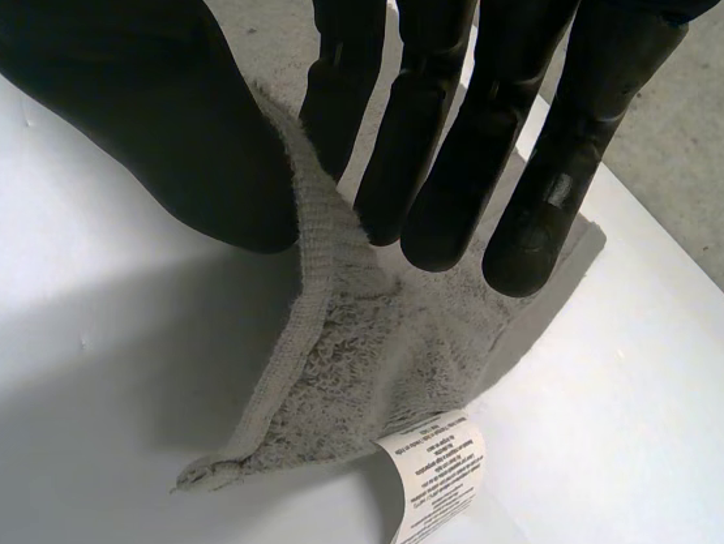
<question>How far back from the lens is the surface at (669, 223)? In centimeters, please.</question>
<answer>61.1 cm</answer>
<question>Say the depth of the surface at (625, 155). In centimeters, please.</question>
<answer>62.2 cm</answer>
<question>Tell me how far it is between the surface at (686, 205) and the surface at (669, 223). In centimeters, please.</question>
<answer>2.7 cm</answer>
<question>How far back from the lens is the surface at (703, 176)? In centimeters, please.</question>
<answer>58.1 cm</answer>
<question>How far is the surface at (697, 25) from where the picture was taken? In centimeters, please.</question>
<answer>55.2 cm</answer>
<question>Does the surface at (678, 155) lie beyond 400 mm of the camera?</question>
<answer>yes</answer>
